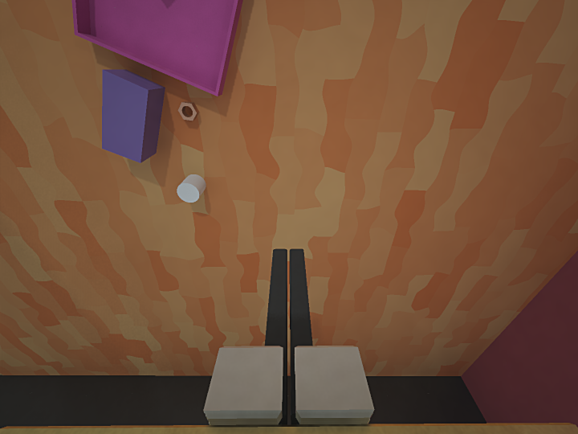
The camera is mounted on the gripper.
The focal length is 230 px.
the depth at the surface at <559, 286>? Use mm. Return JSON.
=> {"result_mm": 366}
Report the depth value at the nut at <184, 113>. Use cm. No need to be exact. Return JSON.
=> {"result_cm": 23}
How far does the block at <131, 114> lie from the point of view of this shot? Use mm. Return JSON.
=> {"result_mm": 208}
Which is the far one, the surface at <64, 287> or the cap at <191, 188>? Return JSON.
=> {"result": "surface at <64, 287>"}
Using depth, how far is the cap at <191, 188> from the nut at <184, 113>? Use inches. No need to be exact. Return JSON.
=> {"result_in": 3}
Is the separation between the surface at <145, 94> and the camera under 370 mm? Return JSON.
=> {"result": true}
